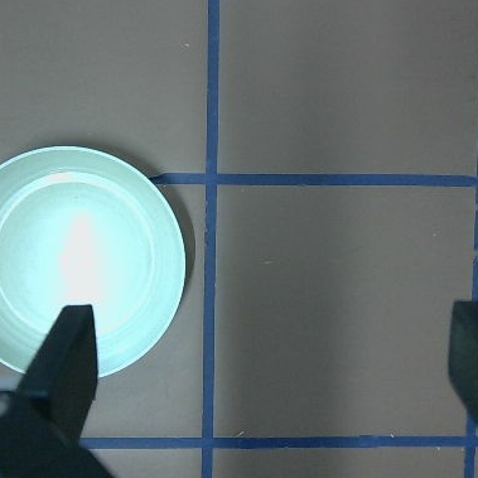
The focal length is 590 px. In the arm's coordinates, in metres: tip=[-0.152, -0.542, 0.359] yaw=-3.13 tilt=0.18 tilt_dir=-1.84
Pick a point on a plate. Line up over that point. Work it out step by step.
Plate: pixel (63, 226)
Spot straight below the gripper: (233, 204)
Gap right in the image: about -0.146 m
Gap up in the image: about -0.015 m
Image right, in the arm's axes = (cos(yaw), sin(yaw)) = (cos(-3.13), sin(-3.13)) = (-1.000, -0.012)
Image up, in the arm's axes = (-sin(yaw), cos(yaw)) = (0.012, -1.000)
Move = gap right * image right + gap up * image up = -0.146 * (-1.000, -0.012) + (-0.015) * (0.012, -1.000) = (0.146, 0.017) m
Target = tip + move = (-0.152, -0.542) + (0.146, 0.017) = (-0.006, -0.525) m
Length of the move = sqrt(0.146^2 + 0.017^2) = 0.147 m
Already lined up (within 0.02 m)? 0.147 >= 0.02, so no
